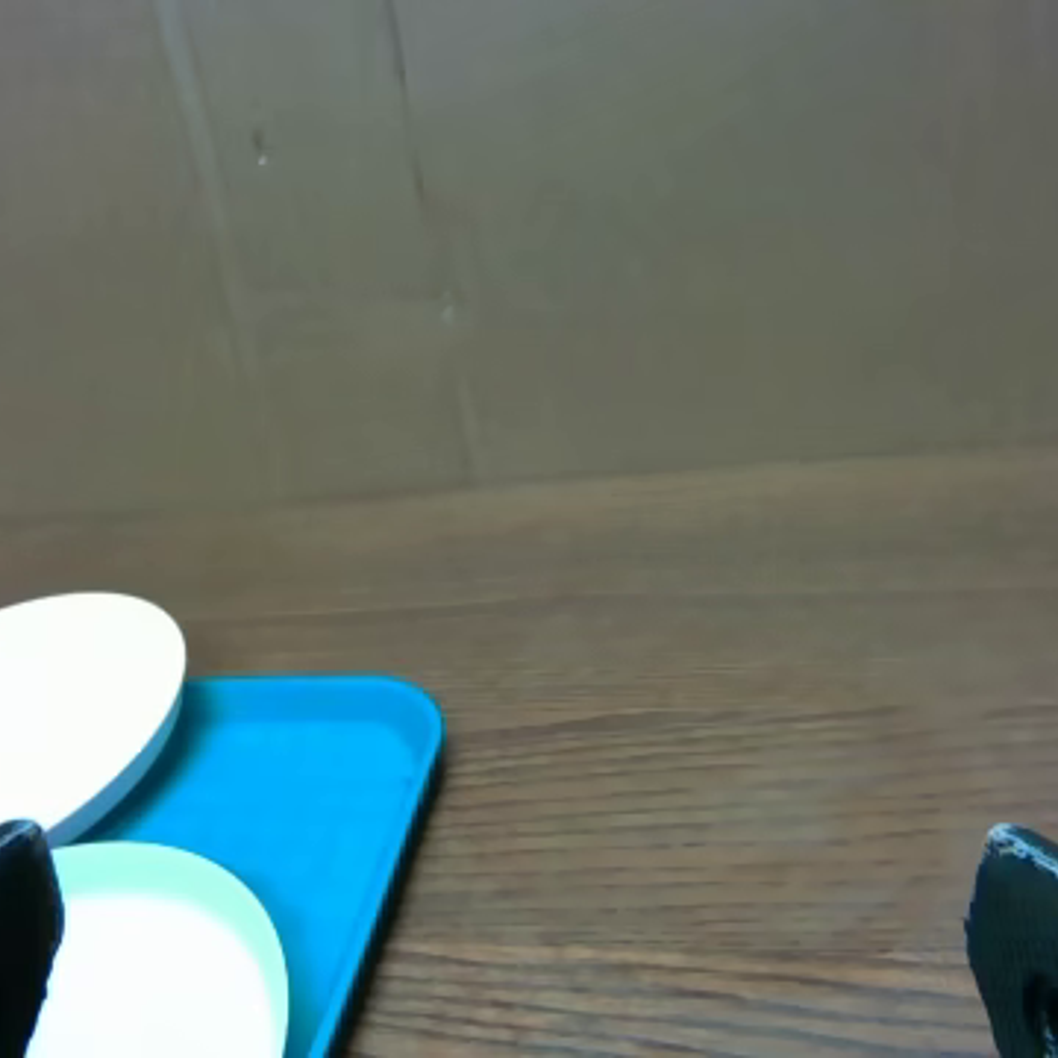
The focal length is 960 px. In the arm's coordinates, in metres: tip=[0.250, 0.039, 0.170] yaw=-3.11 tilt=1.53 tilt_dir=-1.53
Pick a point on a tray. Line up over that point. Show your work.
Tray: pixel (324, 768)
Spot straight below the gripper: below the image
Gap right in the image ~ -0.108 m
Gap up in the image ~ 0.238 m
Image right, in the arm's axes = (cos(yaw), sin(yaw)) = (cos(-3.11), sin(-3.11)) = (-1.000, -0.032)
Image up, in the arm's axes = (-sin(yaw), cos(yaw)) = (0.032, -1.000)
Move = gap right * image right + gap up * image up = -0.108 * (-1.000, -0.032) + 0.238 * (0.032, -1.000) = (0.116, -0.235) m
Goal = tip + move = (0.250, 0.039) + (0.116, -0.235) = (0.366, -0.196) m
Length of the move = sqrt(0.116**2 + (-0.235)**2) = 0.262 m
Already lined up (within 0.02 m)? 0.262 >= 0.02, so no
